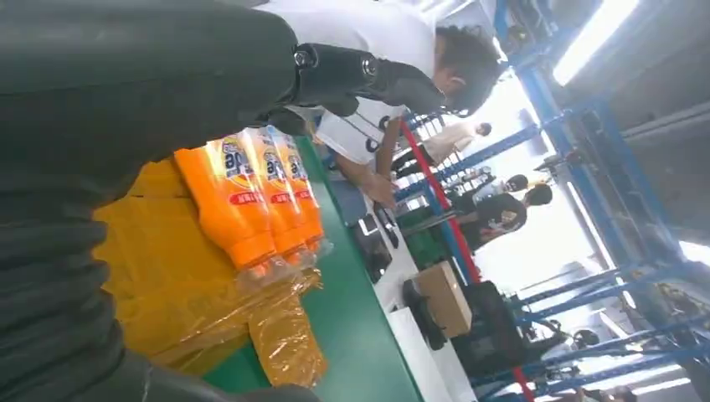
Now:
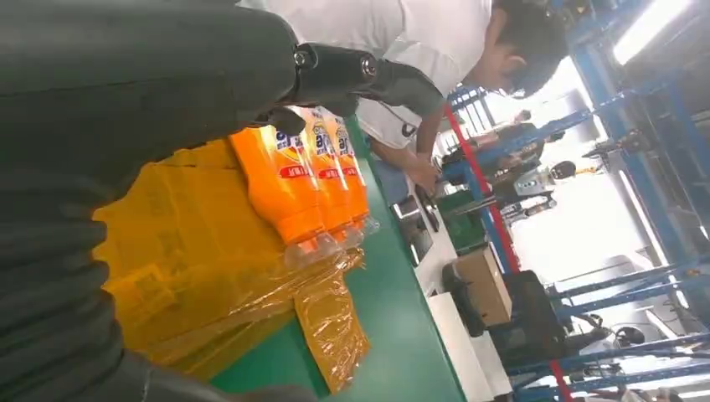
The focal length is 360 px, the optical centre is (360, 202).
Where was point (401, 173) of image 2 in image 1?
[359, 193]
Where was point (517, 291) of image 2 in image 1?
[478, 302]
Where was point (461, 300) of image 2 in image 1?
[421, 314]
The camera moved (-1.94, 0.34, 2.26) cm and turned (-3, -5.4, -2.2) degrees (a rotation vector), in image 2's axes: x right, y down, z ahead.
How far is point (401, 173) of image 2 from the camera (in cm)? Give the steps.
Match in image 1: (359, 193)
Lens distortion: small
Without the rotation = (359, 193) rotated by (3, 5.4, 2.2) degrees = (394, 175)
Disparity in x = 394 - 401 = -7 px, too small to triangulate
Depth by eye ≈ 103.2 cm
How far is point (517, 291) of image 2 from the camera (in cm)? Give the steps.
Match in image 1: (478, 302)
Lens distortion: small
Without the rotation = (478, 302) rotated by (3, 5.4, 2.2) degrees = (511, 290)
Disparity in x = 511 - 517 = -6 px, too small to triangulate
Depth by eye ≈ 165.1 cm
